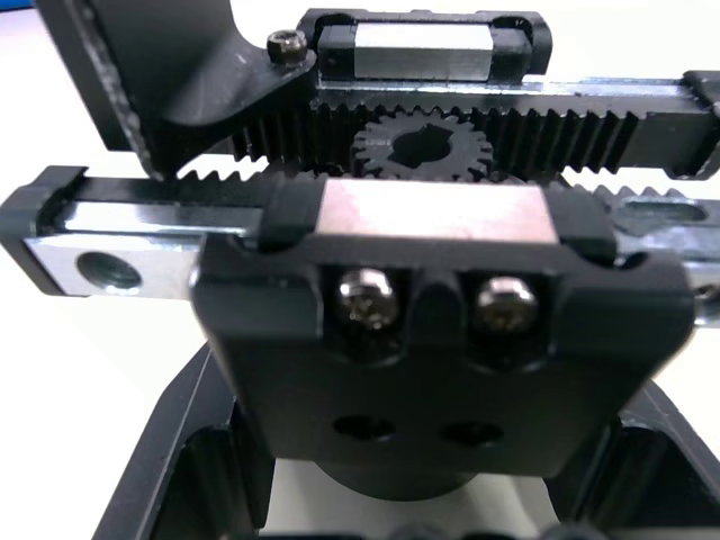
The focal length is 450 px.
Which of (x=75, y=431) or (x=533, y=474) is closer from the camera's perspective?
(x=533, y=474)

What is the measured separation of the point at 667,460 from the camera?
0.189 ft

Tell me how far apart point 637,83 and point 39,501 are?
132 millimetres

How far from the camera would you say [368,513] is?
86 millimetres

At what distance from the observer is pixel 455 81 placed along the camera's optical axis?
0.064 metres

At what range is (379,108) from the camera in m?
0.062

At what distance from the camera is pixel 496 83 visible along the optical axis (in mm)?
63

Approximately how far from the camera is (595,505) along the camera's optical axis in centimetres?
6.3

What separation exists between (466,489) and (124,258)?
0.248ft

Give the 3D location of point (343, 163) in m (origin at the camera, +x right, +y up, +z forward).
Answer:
(-0.002, 0.015, 0.066)

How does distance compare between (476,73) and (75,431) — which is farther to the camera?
(75,431)

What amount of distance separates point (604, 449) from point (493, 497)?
0.033 meters

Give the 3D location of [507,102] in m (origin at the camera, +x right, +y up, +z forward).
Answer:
(0.020, 0.023, 0.061)

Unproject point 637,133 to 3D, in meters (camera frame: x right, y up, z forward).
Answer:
(0.038, 0.019, 0.061)

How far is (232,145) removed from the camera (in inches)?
2.52

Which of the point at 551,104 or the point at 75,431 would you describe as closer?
the point at 551,104

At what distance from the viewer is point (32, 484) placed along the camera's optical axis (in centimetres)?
9.2

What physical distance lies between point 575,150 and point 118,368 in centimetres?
11.0

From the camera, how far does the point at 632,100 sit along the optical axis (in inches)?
2.43
